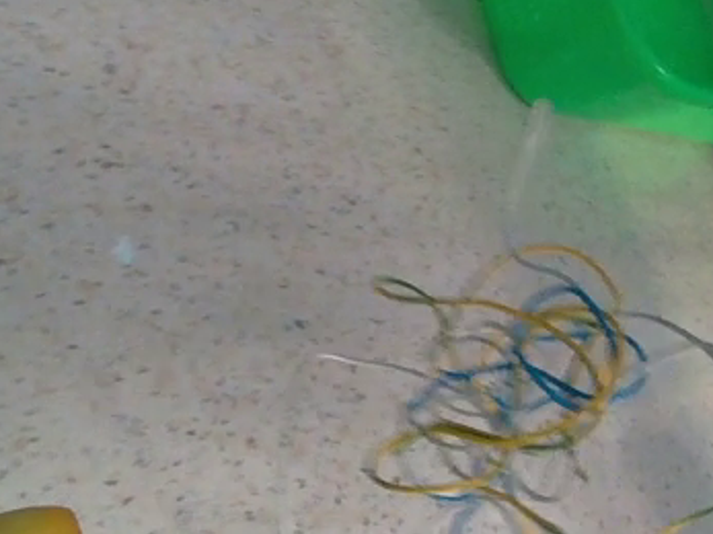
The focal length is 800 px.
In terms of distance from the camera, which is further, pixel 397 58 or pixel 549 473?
pixel 397 58

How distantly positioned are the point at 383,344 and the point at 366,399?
2.7 cm

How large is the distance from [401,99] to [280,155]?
90 mm

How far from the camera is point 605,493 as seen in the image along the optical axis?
0.402m

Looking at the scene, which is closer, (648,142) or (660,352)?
(660,352)

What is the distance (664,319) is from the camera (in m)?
0.494

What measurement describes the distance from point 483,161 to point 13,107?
9.34 inches

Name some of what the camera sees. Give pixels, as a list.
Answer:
- cables [502,409]

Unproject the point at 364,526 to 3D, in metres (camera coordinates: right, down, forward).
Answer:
(0.004, 0.099, 0.307)

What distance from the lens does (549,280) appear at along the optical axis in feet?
1.417

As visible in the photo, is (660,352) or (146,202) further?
(660,352)

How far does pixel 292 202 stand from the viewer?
336mm

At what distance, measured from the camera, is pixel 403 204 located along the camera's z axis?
377 mm

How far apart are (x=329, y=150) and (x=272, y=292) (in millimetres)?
77

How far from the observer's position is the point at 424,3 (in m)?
0.438

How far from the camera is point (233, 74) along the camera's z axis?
0.336 metres

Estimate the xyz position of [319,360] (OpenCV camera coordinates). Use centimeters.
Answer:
(-1.4, 3.7, 31.8)

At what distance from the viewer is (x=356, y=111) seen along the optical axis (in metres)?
0.377
